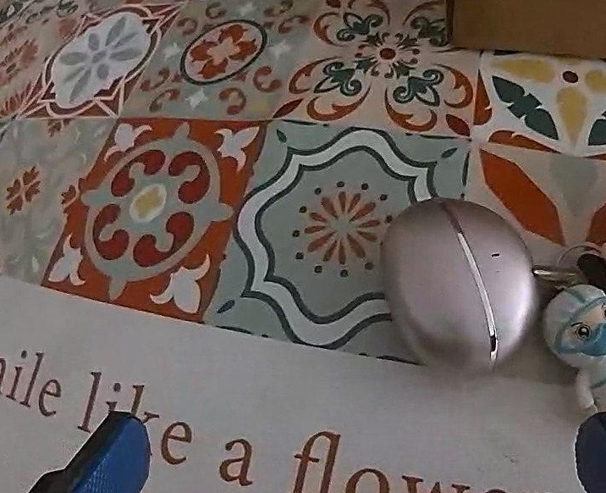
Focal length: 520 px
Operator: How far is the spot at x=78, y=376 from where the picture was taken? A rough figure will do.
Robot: Roughly 20 cm from the viewpoint.
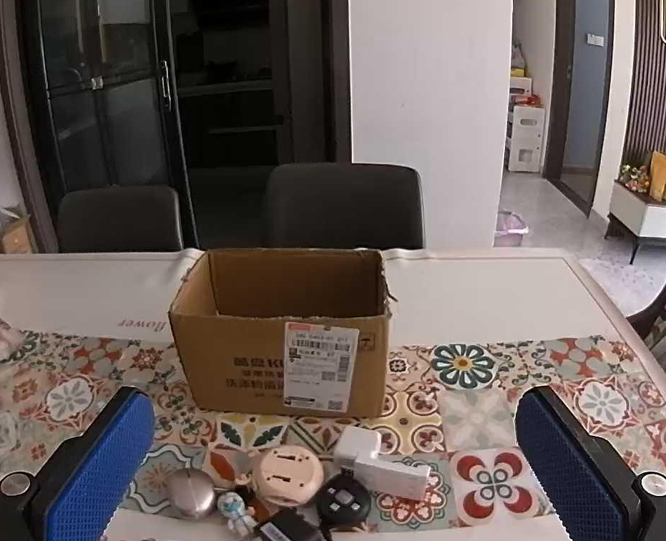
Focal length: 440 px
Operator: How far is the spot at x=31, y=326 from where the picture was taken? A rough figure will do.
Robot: Roughly 67 cm from the viewpoint.
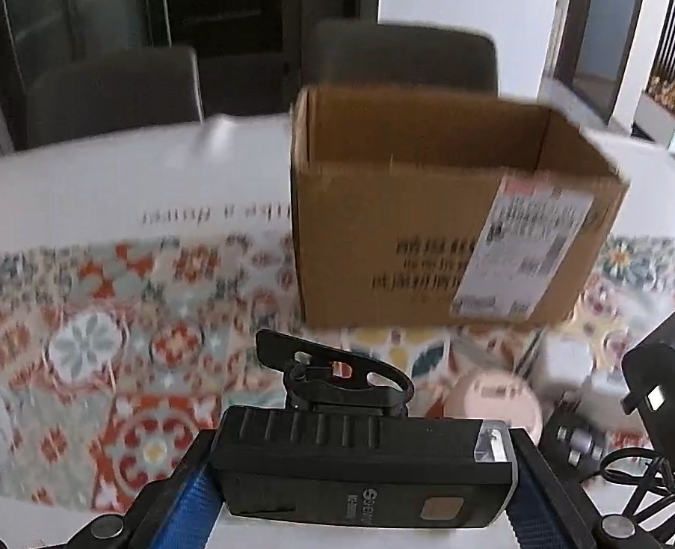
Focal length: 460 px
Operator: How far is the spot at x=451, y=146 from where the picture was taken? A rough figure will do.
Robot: Roughly 42 cm from the viewpoint.
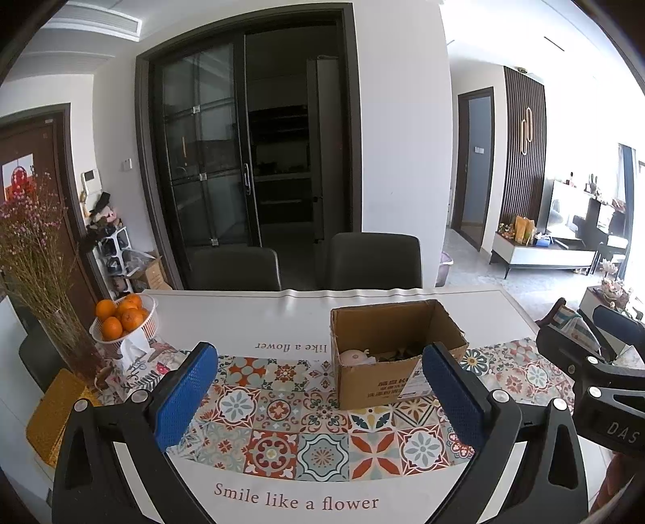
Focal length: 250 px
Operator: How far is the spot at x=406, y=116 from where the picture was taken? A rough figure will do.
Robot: Roughly 120 cm from the viewpoint.
